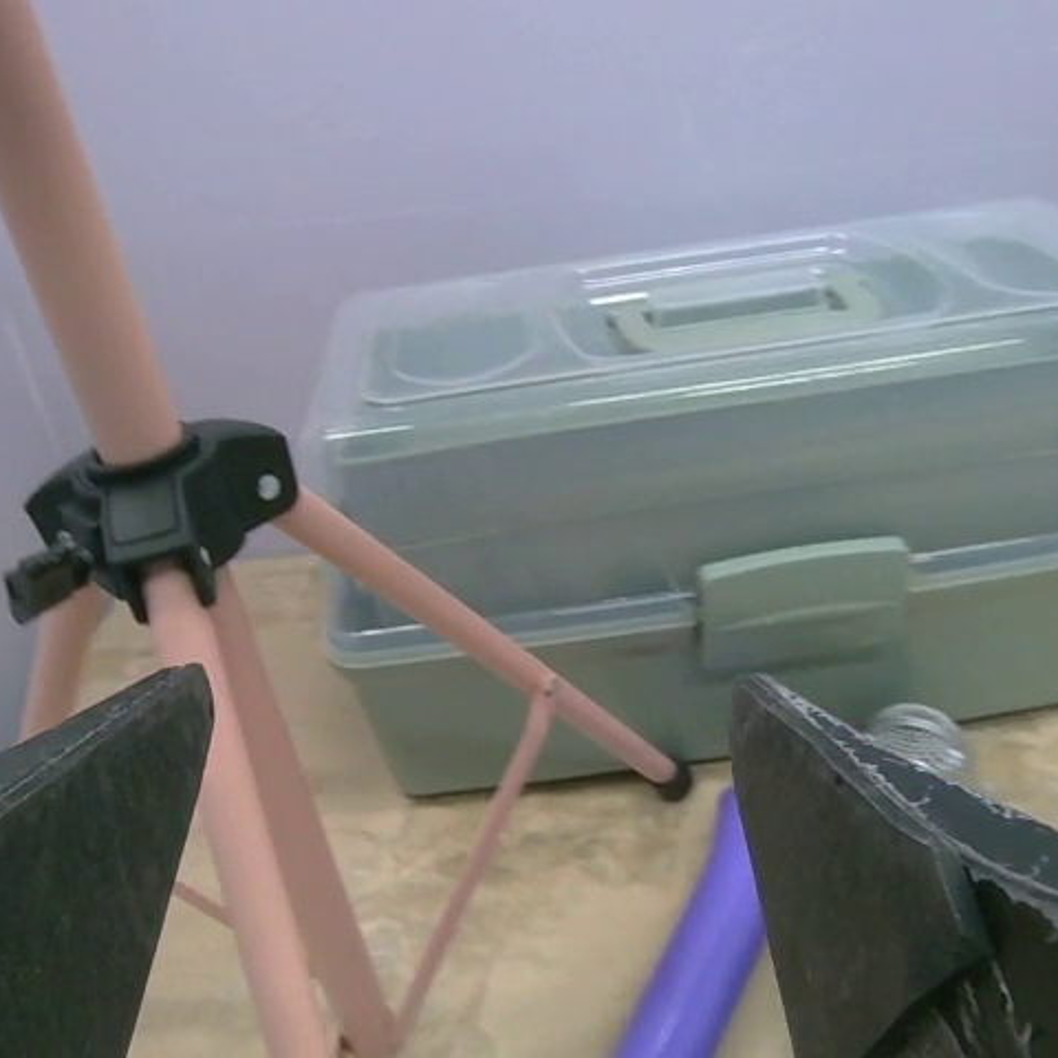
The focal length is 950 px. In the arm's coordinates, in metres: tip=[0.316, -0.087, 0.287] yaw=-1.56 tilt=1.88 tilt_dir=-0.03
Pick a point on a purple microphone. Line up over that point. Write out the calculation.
Purple microphone: pixel (706, 948)
Where the gripper would land: (530, 1019)
Error right in the picture ≈ 0.052 m
Error up in the picture ≈ 0.121 m
Picture right, in the arm's axes = (cos(yaw), sin(yaw)) = (cos(-1.56), sin(-1.56)) = (0.011, -1.000)
Picture up, in the arm's axes = (-sin(yaw), cos(yaw)) = (1.000, 0.011)
Move = error right · picture right + error up · picture up = 0.052 · (0.011, -1.000) + 0.121 · (1.000, 0.011) = (0.122, -0.051) m
Target = tip + move = (0.316, -0.087) + (0.122, -0.051) = (0.438, -0.138) m
Distance to move = √(0.122² + (-0.051)²) = 0.132 m
Lined up to begin with (within 0.02 m)? 0.132 ≥ 0.02, so no
